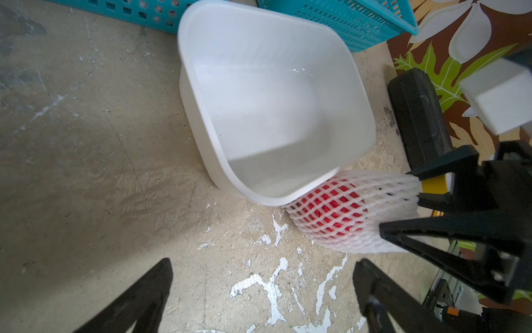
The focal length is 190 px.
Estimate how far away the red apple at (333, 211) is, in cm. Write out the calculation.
Real span ≈ 6.6 cm
Edge pixels: (304, 230), (359, 196)
Apparent span = √((359 − 304)² + (230 − 196)²) = 65 px
Distance = focal length × real span / apparent span = 190 × 6.6 / 65 = 19.3 cm
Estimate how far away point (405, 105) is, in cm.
46.5
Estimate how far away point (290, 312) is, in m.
0.204
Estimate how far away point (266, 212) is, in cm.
21.3
